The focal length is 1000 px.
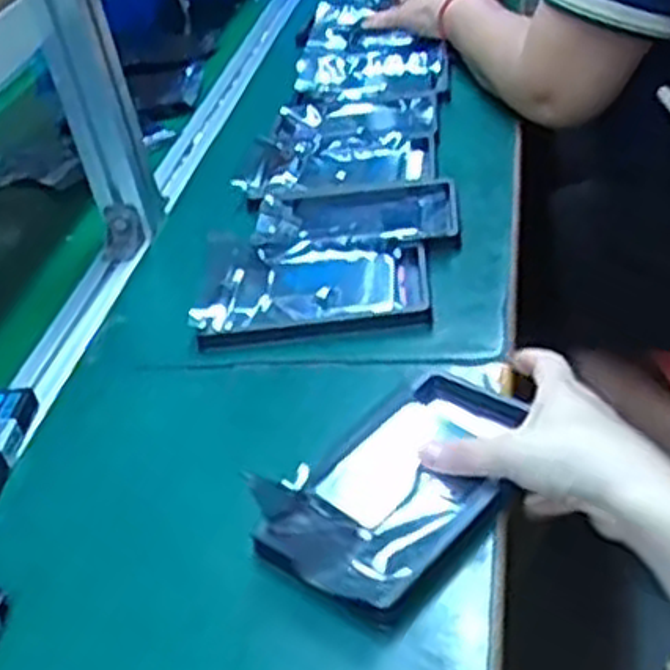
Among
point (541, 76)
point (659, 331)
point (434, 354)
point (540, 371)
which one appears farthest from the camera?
point (659, 331)

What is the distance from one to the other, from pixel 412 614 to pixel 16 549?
0.23 metres

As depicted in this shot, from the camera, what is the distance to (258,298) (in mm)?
715

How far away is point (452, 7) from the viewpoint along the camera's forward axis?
1008 mm

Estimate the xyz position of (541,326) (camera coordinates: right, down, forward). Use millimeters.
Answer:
(224, -10, 1096)

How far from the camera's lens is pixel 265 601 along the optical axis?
503 millimetres

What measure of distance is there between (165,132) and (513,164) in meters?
0.37

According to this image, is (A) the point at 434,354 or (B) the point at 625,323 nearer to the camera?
(A) the point at 434,354

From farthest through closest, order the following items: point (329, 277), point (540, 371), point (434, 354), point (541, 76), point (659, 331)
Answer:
point (659, 331) → point (541, 76) → point (329, 277) → point (434, 354) → point (540, 371)

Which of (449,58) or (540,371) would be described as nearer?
(540,371)

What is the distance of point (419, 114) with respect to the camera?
93.7 centimetres

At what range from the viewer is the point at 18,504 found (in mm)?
588

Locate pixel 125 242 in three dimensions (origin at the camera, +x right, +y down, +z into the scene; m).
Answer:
(-0.174, -0.076, 0.824)

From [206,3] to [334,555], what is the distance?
111.7 centimetres

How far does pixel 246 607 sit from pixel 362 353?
20.9cm

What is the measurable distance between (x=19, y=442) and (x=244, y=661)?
0.769 ft

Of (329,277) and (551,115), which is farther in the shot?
(551,115)

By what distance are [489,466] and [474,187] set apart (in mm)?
345

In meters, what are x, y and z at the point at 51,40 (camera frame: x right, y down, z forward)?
(-0.215, -0.223, 0.743)

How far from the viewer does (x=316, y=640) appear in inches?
18.83

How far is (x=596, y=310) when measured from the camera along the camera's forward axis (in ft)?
3.44

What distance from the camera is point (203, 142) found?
38.97 inches

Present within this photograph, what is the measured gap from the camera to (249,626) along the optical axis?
0.49 metres
